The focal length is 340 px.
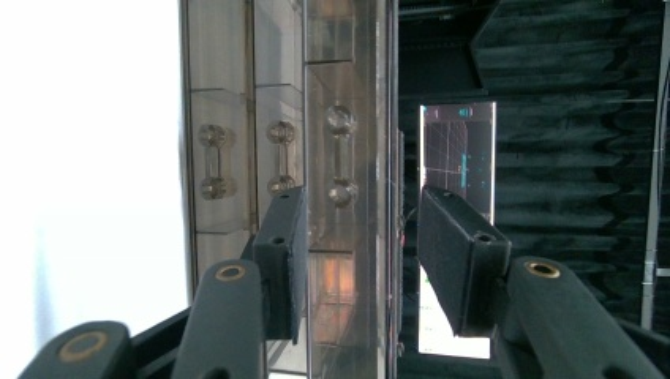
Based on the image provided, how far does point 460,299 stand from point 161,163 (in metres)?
0.14

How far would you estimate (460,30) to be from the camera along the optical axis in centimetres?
166.1

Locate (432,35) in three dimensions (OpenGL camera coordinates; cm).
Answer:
(48.7, 76.5, -168.2)

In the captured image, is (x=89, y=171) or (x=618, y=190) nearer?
(x=89, y=171)

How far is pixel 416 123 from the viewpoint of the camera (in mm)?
1521

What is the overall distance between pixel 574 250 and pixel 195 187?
206.8 cm

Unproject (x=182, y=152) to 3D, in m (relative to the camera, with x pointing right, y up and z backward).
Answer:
(-0.075, 0.019, -0.170)

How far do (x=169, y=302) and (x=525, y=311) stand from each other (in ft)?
0.51

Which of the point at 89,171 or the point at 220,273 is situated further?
the point at 89,171

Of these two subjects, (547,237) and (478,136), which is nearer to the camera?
(478,136)

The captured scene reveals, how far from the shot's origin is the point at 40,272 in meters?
0.10

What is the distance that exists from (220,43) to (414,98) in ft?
4.65

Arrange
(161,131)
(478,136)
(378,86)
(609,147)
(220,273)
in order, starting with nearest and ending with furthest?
1. (220,273)
2. (378,86)
3. (161,131)
4. (478,136)
5. (609,147)

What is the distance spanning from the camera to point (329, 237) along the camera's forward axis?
0.11 meters

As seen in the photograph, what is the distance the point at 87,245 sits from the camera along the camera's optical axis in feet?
0.40

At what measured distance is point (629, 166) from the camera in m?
1.67

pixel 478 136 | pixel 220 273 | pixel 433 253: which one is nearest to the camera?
pixel 220 273

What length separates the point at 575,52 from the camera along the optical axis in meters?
1.68

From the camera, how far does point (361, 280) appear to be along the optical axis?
0.12 meters

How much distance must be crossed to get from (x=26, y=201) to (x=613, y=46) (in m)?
2.25

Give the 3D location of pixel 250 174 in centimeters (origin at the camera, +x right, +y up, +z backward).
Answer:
(-4.0, 0.8, -16.5)

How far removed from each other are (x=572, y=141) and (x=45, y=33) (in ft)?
6.78

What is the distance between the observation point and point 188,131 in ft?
0.56
